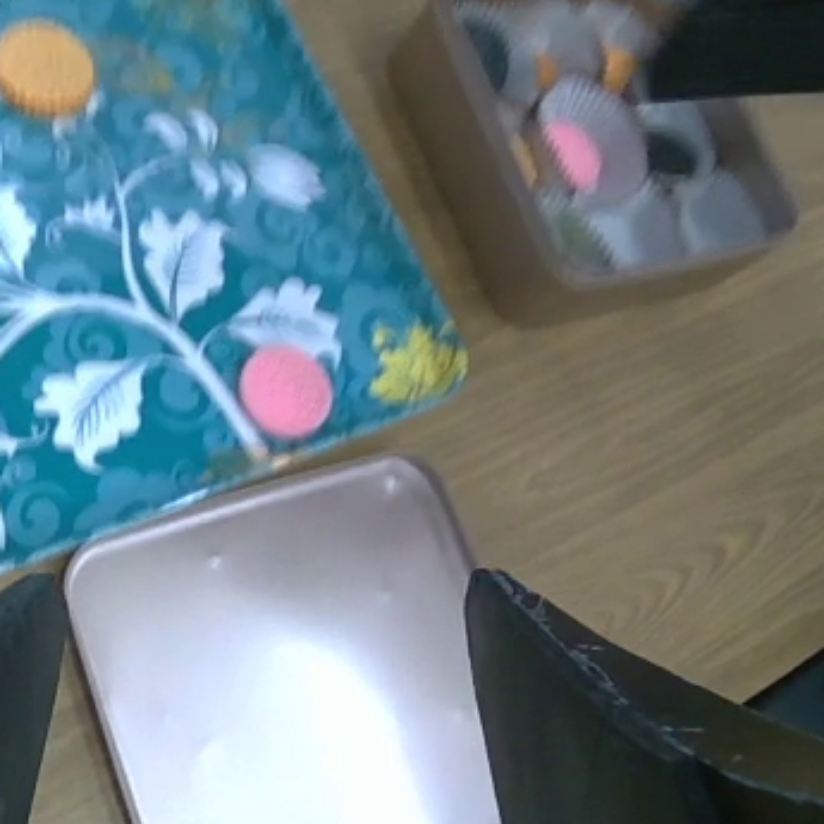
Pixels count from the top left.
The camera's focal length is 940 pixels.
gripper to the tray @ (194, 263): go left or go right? Pretty sure it's left.
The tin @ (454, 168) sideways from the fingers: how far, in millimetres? Around 99 millimetres right.
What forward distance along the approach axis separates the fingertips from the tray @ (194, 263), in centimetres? The tray @ (194, 263) is 27.1 centimetres ahead.
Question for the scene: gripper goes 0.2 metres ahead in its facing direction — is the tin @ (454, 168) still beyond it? yes
